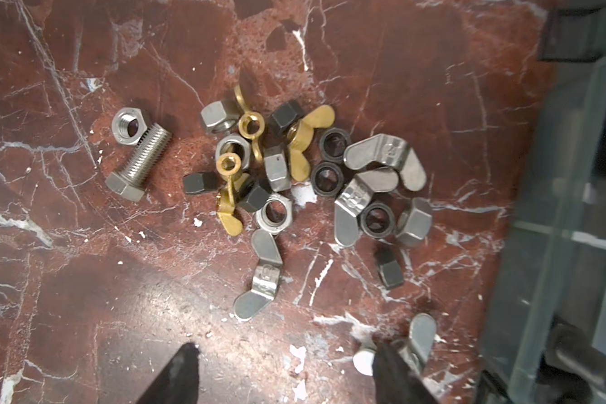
Query: Suppose the silver nut near <416, 219> gets flicked horizontally so it leaves the picture as soon as possible. Does it go left or right?
Result: right
Query: Swiping the silver bolt near <126, 181> away from the gripper: left or right, from the camera's view?
Result: left
Query: Hooking the silver nut near <416, 219> and towing it rightward across the picture would take it which way, away from the centre or toward the centre?
Result: away from the centre
